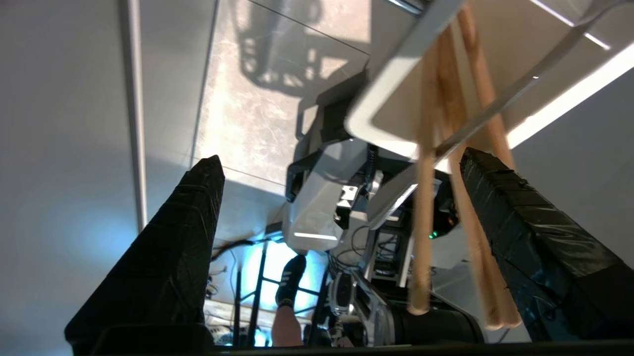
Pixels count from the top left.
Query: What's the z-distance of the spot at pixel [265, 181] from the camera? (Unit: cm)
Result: 118.2cm
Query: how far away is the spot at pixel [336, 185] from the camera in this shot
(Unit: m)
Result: 0.755m
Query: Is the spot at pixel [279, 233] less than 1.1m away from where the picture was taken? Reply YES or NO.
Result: NO
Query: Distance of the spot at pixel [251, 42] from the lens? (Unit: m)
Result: 0.795m
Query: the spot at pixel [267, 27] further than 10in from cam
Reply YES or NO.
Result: YES
